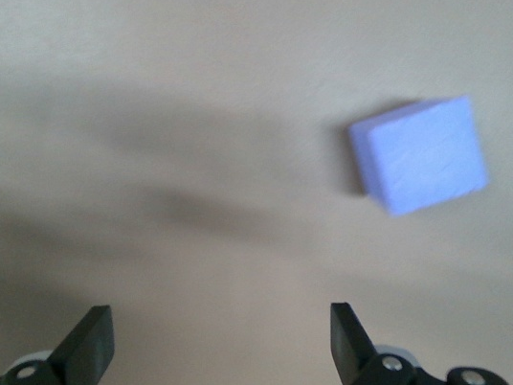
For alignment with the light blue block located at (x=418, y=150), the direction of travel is right.
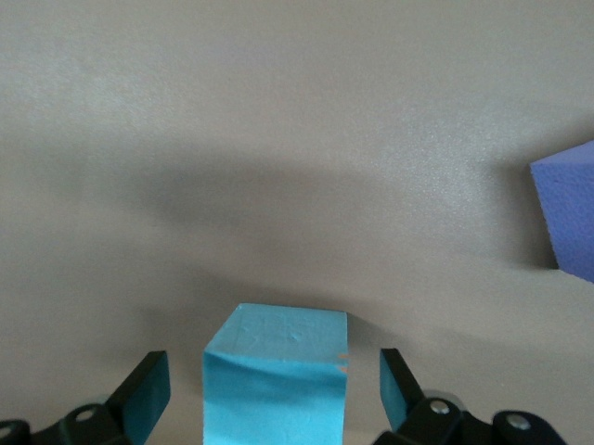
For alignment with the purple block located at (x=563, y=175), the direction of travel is right.
